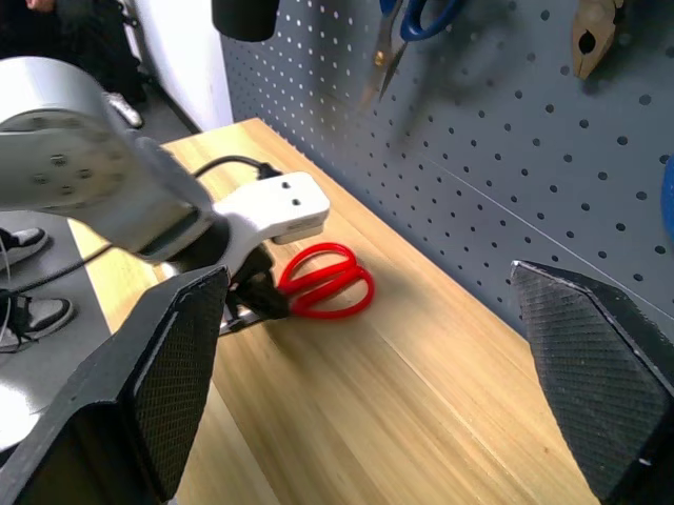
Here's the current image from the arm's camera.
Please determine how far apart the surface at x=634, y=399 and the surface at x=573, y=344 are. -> 0.6 inches
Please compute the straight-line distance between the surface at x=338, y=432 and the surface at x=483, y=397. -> 4.7 inches
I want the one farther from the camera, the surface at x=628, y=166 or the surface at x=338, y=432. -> the surface at x=338, y=432
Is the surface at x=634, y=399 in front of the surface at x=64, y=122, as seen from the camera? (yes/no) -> yes
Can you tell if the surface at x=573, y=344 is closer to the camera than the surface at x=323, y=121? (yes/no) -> yes
